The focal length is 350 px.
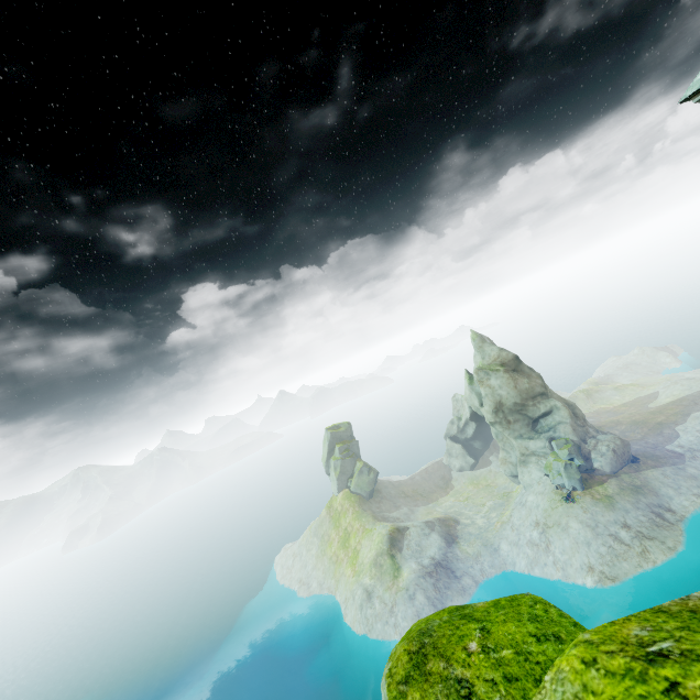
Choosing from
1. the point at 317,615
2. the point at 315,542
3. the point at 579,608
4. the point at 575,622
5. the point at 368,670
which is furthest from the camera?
the point at 315,542

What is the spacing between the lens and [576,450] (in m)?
57.3

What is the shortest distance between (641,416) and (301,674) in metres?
79.9

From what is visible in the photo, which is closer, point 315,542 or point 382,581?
point 382,581

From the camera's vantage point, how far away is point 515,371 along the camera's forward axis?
6765 centimetres

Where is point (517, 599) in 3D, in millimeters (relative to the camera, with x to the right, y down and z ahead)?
(1122, 1671, 2346)

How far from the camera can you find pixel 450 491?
7908 centimetres

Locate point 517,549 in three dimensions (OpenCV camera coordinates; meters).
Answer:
(25.61, 30.59, 53.55)

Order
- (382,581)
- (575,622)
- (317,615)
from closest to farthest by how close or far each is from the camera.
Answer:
(575,622) → (382,581) → (317,615)

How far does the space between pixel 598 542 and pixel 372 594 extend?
110 ft

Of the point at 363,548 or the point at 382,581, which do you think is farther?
the point at 363,548

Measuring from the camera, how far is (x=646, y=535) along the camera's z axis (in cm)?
4621

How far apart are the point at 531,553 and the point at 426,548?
53.0 feet

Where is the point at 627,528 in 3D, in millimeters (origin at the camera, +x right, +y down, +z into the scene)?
(37438, 24212, 47311)

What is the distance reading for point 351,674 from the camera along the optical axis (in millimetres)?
51361

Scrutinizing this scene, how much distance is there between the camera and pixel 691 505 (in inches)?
1945

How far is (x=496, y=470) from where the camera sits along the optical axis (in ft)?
251

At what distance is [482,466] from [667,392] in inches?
1712

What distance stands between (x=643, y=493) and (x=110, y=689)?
365 feet

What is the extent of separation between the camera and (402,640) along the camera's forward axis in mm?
2722

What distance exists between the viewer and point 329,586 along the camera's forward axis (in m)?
67.8

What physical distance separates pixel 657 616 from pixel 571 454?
6800 centimetres

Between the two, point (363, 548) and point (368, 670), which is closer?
point (368, 670)
